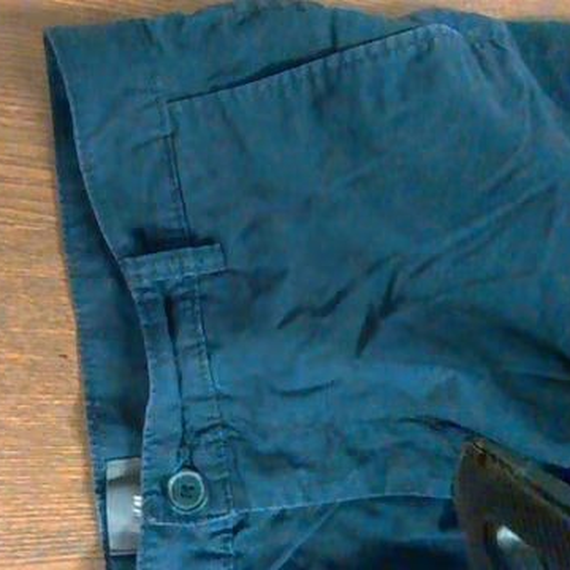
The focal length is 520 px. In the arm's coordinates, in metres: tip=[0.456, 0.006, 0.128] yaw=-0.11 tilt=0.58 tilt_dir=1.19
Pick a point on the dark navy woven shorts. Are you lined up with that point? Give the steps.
Dark navy woven shorts: at (388, 203)
Spot straight below the gripper: (154, 396)
Error right in the picture ≈ 0.112 m
Error up in the picture ≈ 0.091 m
Picture right, in the arm's axes = (cos(yaw), sin(yaw)) = (cos(-0.11), sin(-0.11)) = (0.994, -0.110)
Picture up, in the arm's axes = (-sin(yaw), cos(yaw)) = (0.110, 0.994)
Move = error right × picture right + error up × picture up = 0.112 × (0.994, -0.110) + 0.091 × (0.110, 0.994) = (0.121, 0.078) m
Goal = tip + move = (0.456, 0.006) + (0.121, 0.078) = (0.577, 0.084) m
Distance to move = √(0.121² + 0.078²) = 0.144 m
Lined up (within 0.02 m)? 0.144 ≥ 0.02, so no
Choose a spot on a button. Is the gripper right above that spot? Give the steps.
Button: at (187, 493)
Spot straight below the gripper: (154, 396)
Error right in the picture ≈ 0.014 m
Error up in the picture ≈ -0.040 m
Picture right, in the arm's axes = (cos(yaw), sin(yaw)) = (cos(-0.11), sin(-0.11)) = (0.994, -0.110)
Picture up, in the arm's axes = (-sin(yaw), cos(yaw)) = (0.110, 0.994)
Move = error right × picture right + error up × picture up = 0.014 × (0.994, -0.110) + (-0.040) × (0.110, 0.994) = (0.010, -0.041) m
Goal = tip + move = (0.456, 0.006) + (0.010, -0.041) = (0.466, -0.035) m
Distance to move = √(0.010² + (-0.041)²) = 0.042 m
Lined up (within 0.02 m)? 0.042 ≥ 0.02, so no
